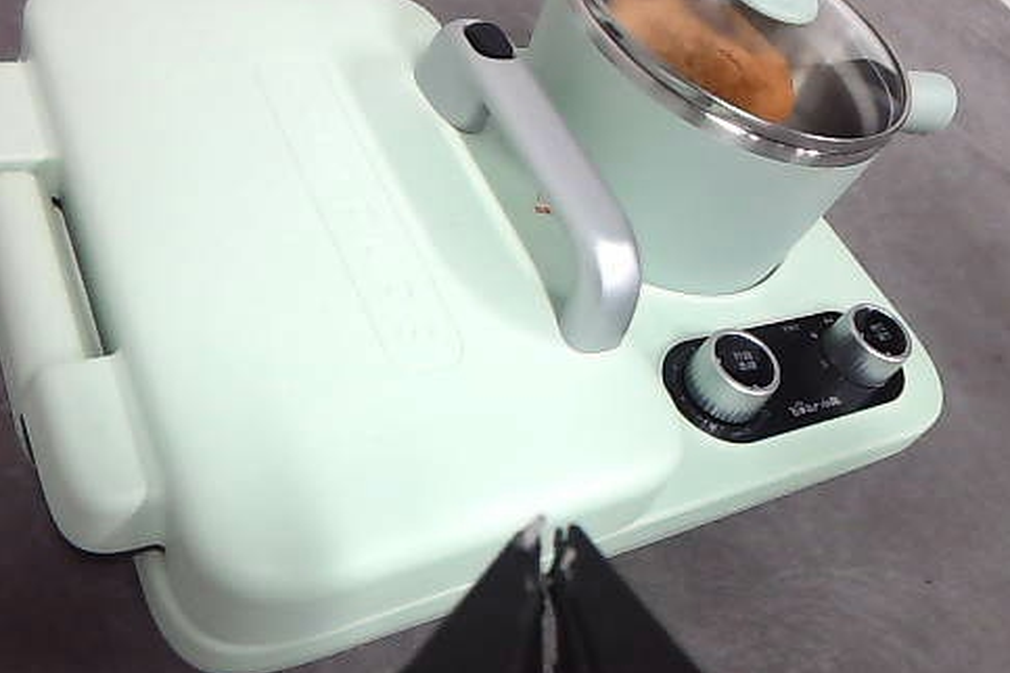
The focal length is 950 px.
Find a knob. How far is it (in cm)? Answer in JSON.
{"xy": [730, 377], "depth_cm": 36.4}
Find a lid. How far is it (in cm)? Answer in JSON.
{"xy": [739, 36], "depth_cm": 39.9}
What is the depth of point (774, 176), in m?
0.367
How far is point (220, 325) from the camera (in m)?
0.279
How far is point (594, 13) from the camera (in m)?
0.359
